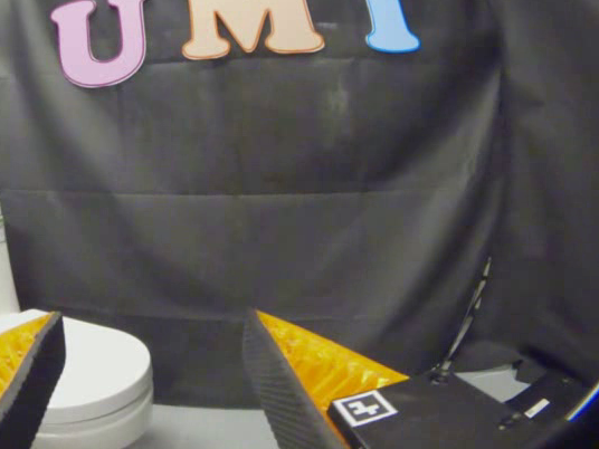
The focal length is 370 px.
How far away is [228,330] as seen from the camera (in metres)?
0.93

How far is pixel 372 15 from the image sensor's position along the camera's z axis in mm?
787

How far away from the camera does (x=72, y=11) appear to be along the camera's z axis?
687mm

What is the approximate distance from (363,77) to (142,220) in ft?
2.25

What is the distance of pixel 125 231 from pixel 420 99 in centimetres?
85.2

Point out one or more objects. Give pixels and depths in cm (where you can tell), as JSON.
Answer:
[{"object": "toilet lid", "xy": [103, 370]}, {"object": "floor", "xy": [209, 442], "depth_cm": 76.4}]

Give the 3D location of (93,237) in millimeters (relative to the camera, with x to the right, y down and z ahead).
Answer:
(-530, 50, 847)

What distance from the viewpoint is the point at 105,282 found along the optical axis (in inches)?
34.39

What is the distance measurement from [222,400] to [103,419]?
2.073 ft

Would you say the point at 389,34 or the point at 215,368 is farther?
the point at 215,368

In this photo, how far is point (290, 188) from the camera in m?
0.88

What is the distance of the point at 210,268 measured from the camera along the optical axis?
35.17 inches

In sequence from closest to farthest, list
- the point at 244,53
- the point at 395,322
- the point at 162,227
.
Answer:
the point at 244,53
the point at 162,227
the point at 395,322

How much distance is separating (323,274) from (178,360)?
48.4 cm

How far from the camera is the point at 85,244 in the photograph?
84.9 cm

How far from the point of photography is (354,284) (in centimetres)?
94.1

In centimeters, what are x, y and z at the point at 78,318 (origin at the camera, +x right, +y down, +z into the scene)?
(-60.0, 33.7, 88.5)

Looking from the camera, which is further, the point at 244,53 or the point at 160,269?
the point at 160,269
